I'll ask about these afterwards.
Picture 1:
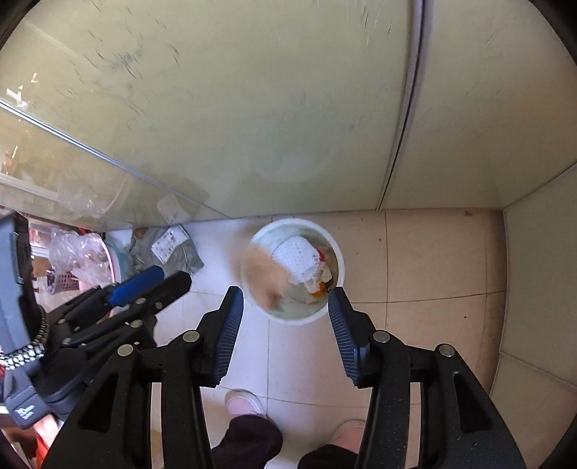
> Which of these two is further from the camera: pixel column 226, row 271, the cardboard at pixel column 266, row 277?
pixel column 226, row 271
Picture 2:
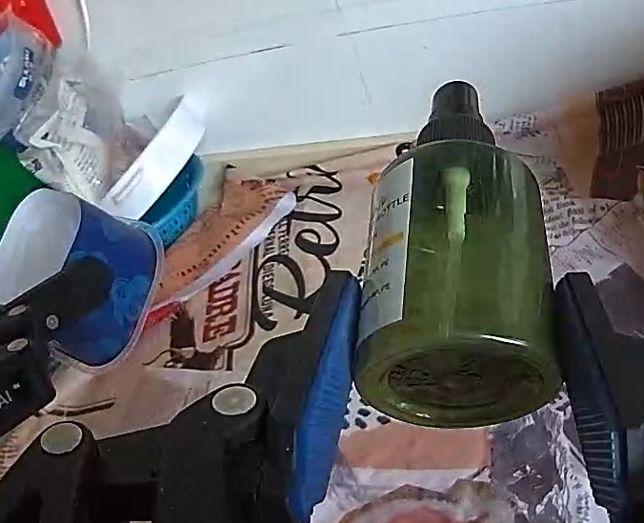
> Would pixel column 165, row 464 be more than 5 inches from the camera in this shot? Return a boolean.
false
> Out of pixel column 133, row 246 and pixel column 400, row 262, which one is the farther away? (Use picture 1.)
I think pixel column 133, row 246.
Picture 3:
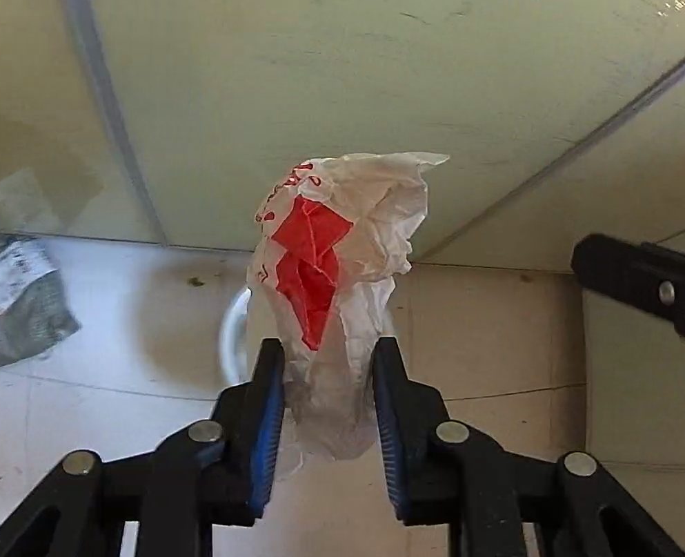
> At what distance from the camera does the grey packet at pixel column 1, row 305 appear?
I'd estimate 14.2 inches.
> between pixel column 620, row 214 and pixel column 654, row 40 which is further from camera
Probably pixel column 620, row 214.
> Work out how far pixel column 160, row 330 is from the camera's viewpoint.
Somewhere near 19.0 inches.
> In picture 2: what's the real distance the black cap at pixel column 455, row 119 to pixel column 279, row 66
My estimate is 19.4 inches.
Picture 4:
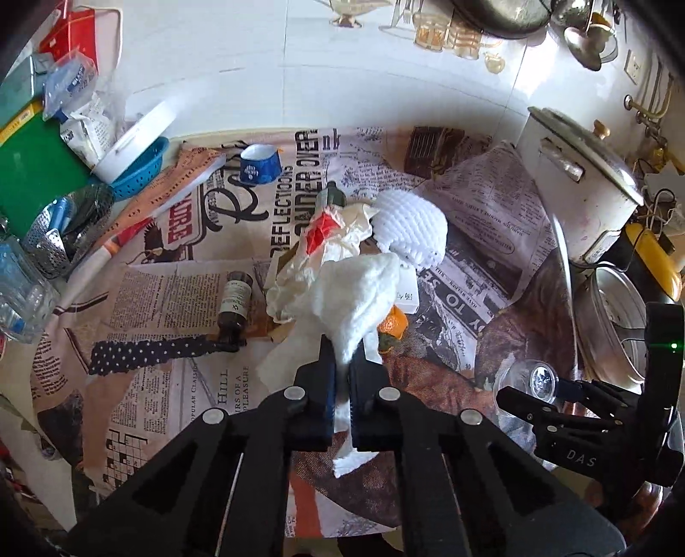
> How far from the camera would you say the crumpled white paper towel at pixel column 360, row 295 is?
That's 4.6 inches.
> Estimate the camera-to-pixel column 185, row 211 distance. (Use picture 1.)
The depth is 18.4 inches.
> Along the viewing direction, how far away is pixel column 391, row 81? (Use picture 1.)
It's about 5.2 inches away.
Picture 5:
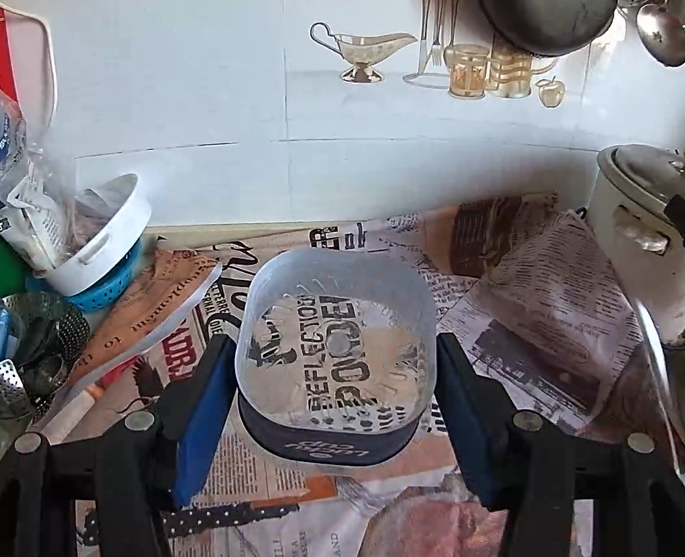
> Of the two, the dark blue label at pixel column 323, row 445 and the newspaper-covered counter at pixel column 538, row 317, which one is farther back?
It would be the newspaper-covered counter.
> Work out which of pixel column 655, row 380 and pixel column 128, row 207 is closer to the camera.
Pixel column 655, row 380 is nearer the lens.
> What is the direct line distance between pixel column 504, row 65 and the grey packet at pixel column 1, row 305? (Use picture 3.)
Straight line: 20.2 inches.
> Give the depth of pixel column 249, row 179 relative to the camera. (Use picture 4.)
Approximately 14.2 inches.
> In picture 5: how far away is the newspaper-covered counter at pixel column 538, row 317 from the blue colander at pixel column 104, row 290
My estimate is 19.8 inches.
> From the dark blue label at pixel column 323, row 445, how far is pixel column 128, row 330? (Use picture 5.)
That's roughly 16.1 inches.
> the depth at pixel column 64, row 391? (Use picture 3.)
That's 16.9 inches.
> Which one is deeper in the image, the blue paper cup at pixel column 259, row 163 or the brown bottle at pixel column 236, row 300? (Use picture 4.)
the blue paper cup
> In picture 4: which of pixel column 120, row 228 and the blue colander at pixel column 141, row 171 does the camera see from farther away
The blue colander at pixel column 141, row 171 is the more distant one.
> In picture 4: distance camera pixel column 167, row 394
7.0 inches.
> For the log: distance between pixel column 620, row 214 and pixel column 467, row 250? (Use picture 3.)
Somewhere around 8.0 inches.
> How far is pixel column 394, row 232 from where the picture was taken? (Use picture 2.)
Close to 4.5 inches.
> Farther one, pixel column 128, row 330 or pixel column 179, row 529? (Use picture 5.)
Pixel column 128, row 330 is more distant.
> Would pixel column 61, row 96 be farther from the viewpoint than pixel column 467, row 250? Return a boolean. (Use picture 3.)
false
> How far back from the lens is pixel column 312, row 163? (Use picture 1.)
Approximately 11.1 inches.
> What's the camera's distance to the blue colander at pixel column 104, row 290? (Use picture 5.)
I'd say 16.6 inches.
